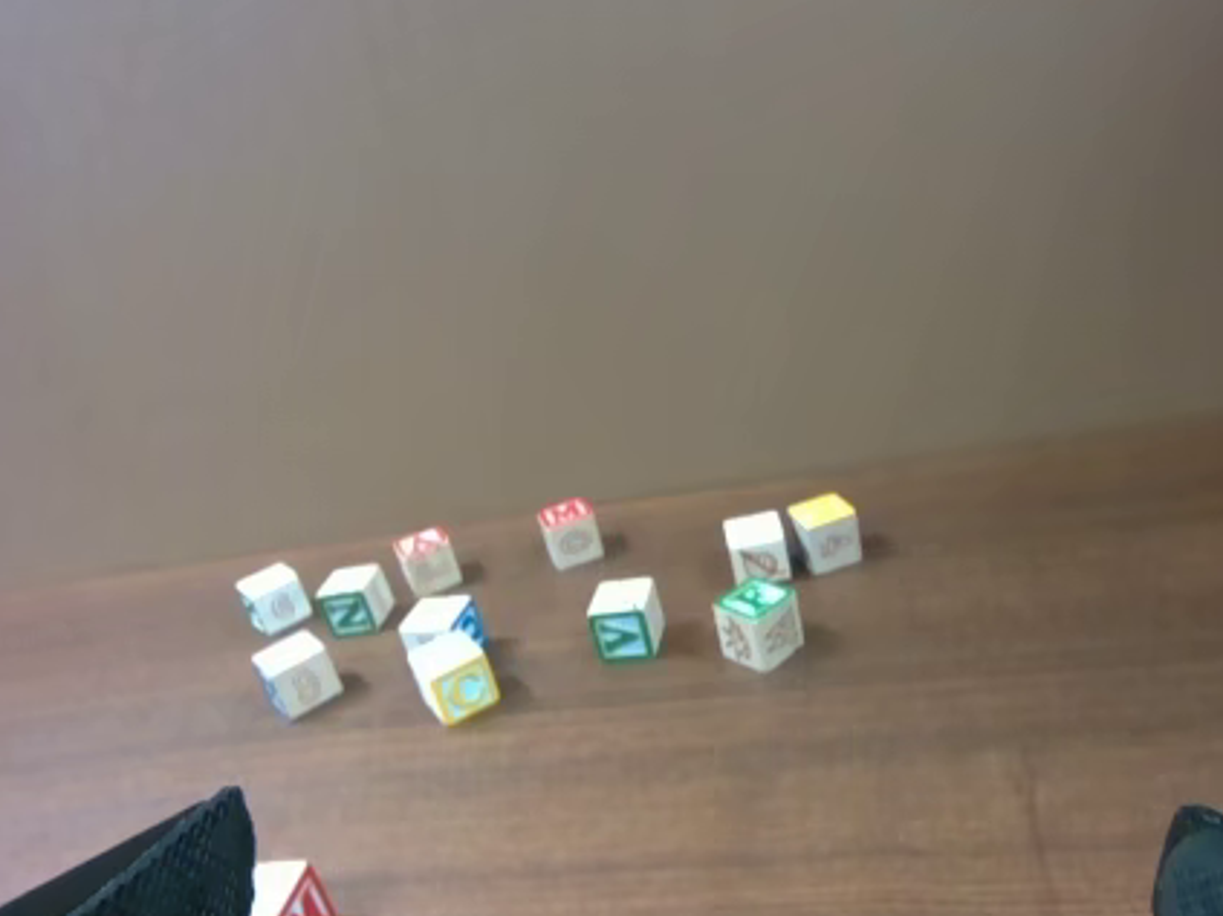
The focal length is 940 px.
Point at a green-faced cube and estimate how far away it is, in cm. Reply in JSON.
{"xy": [628, 611], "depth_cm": 45.9}
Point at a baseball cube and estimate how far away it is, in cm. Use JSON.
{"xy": [293, 911], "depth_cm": 32.4}
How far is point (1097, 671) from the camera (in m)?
0.391
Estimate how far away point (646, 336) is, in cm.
59.6
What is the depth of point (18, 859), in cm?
41.8
